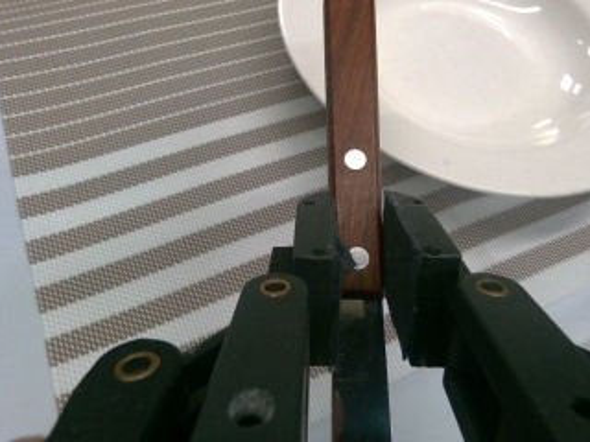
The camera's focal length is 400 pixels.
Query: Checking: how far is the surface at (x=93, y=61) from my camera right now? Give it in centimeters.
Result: I'd estimate 23 centimeters.
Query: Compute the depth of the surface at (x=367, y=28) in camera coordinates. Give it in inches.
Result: Looks like 4 inches.
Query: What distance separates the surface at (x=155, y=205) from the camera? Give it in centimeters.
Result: Maybe 19 centimeters.
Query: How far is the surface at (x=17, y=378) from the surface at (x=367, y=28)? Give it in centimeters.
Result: approx 18 centimeters
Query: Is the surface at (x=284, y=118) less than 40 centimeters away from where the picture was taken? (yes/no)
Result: yes
